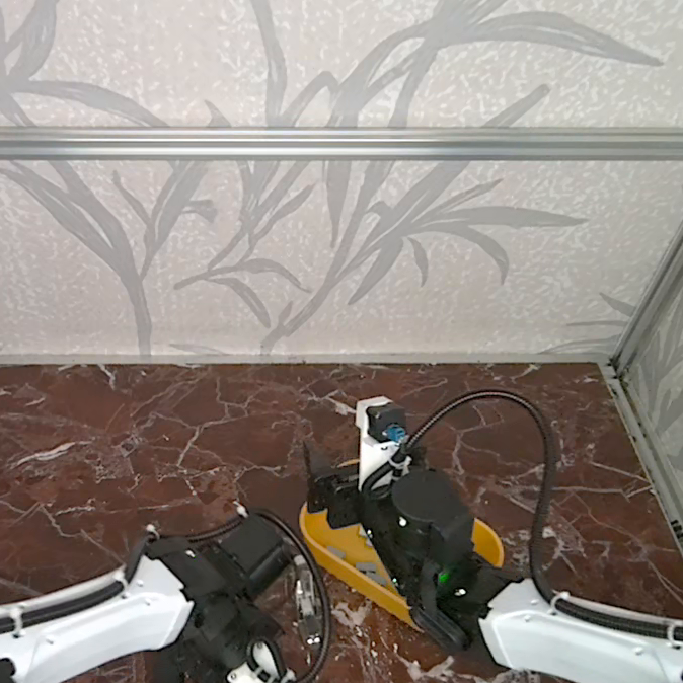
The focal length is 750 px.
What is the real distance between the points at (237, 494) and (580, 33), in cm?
72.0
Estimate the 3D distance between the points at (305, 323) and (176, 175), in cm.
33.3
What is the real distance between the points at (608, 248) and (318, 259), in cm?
43.7
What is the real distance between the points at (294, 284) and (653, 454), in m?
0.626
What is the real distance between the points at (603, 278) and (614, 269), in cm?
2.3
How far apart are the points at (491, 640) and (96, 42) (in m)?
0.786
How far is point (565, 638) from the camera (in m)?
0.564
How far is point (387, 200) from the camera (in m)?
1.060
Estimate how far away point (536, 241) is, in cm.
112.0
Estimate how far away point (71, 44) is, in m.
0.886
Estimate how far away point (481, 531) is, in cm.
96.3
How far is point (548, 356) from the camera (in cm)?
127.8
